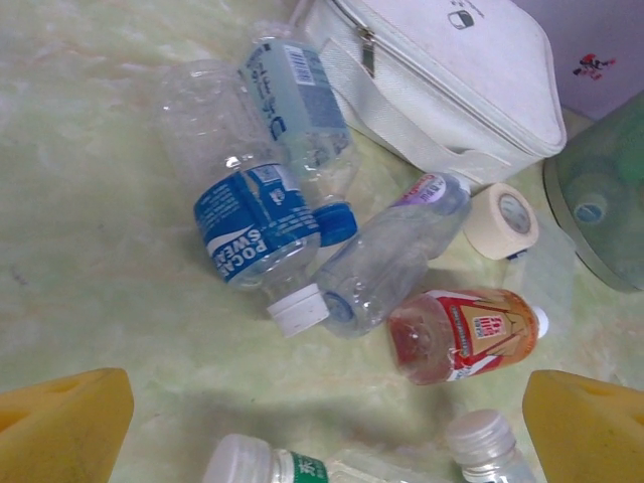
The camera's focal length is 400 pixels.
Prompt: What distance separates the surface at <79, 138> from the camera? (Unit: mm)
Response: 235 mm.

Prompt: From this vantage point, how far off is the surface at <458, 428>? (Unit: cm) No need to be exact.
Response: 25 cm.

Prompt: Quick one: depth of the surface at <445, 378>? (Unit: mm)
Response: 243 mm.

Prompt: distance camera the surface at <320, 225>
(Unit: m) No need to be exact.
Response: 0.25 m.

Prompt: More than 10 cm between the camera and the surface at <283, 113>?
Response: Yes.

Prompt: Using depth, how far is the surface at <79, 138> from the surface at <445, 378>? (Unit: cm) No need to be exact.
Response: 27 cm.

